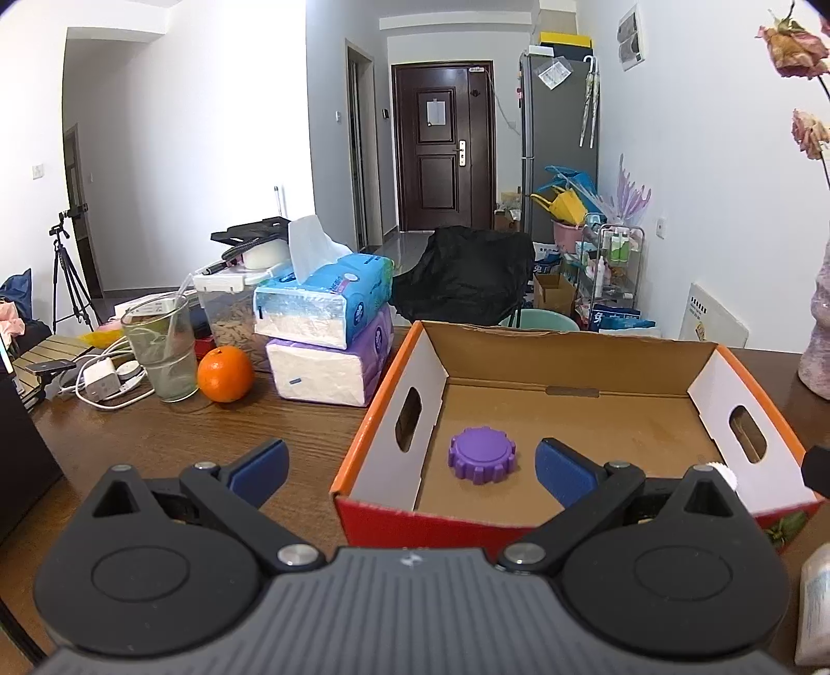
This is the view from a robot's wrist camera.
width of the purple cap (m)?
0.052
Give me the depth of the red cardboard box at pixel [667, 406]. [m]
0.337
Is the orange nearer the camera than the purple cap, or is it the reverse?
purple cap
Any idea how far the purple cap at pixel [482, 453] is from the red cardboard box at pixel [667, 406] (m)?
0.218
